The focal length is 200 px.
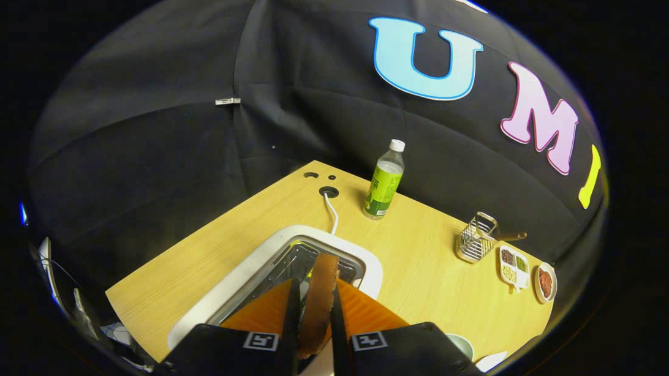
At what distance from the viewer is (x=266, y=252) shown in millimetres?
165

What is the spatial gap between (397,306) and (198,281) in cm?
35.8

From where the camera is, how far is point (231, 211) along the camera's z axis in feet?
1.453

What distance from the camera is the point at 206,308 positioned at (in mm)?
96

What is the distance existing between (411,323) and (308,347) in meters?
0.284

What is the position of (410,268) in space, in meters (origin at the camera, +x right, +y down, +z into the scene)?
(0.161, 0.187, 0.365)

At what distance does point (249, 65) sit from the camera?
0.552 meters

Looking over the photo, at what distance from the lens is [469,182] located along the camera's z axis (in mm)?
523

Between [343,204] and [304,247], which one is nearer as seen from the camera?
[304,247]

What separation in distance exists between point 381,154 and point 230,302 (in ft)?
1.977

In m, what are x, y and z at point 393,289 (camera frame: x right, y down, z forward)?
(0.114, 0.212, 0.314)

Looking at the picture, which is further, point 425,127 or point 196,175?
point 196,175

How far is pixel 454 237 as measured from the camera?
474mm

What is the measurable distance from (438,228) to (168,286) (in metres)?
0.658

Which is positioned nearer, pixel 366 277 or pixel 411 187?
pixel 366 277

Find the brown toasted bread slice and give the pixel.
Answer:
[318, 297]

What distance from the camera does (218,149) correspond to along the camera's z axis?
2.058 feet

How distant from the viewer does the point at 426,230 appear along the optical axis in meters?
0.485

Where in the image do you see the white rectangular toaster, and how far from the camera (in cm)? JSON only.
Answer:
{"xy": [263, 279], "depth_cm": 14.9}
